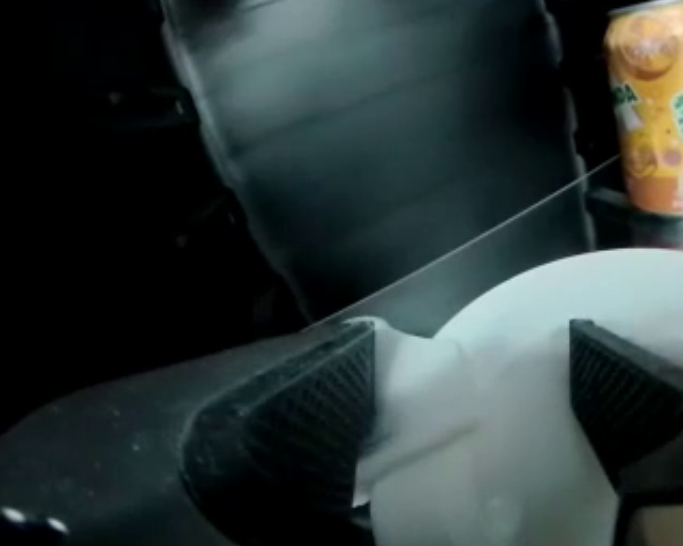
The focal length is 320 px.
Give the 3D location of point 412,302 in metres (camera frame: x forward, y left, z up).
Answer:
(0.213, -0.044, -0.020)

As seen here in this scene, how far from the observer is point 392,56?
184 millimetres

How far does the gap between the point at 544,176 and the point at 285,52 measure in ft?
0.738

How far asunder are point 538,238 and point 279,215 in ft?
0.576

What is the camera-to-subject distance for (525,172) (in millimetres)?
224

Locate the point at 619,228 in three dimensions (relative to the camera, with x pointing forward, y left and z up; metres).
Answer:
(0.146, -0.164, 0.018)

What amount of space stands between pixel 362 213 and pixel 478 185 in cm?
9.1

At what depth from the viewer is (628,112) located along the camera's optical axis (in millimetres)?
101

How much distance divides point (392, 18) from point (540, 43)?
128 millimetres

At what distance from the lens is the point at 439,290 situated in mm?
207

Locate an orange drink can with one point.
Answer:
[675,103]

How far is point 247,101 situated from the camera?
0.193 meters

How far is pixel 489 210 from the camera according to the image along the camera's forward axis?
232 mm

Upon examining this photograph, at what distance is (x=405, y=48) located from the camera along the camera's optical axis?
0.181m

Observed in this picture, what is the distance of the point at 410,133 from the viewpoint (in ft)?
0.680
